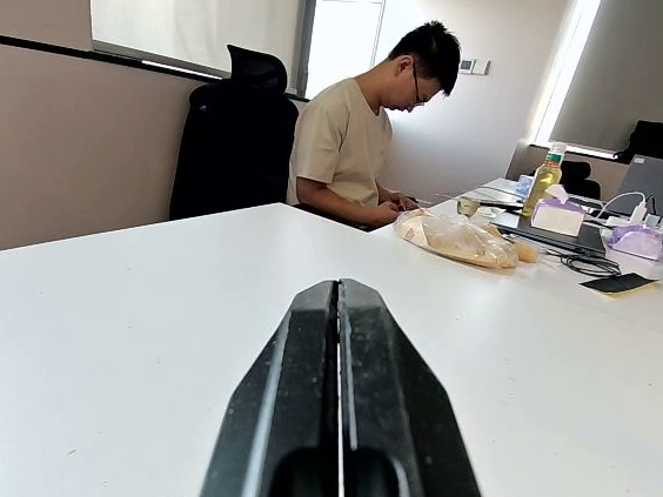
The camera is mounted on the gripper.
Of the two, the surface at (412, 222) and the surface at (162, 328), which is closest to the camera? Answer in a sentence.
From the camera's viewpoint, the closer of the surface at (412, 222) and the surface at (162, 328) is the surface at (162, 328).
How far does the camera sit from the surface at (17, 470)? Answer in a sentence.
The depth of the surface at (17, 470) is 6.4 inches.
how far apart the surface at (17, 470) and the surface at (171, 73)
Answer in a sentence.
The straight-line distance between the surface at (17, 470) and the surface at (171, 73) is 48.1 inches.
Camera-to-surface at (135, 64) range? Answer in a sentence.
The depth of the surface at (135, 64) is 41.3 inches.
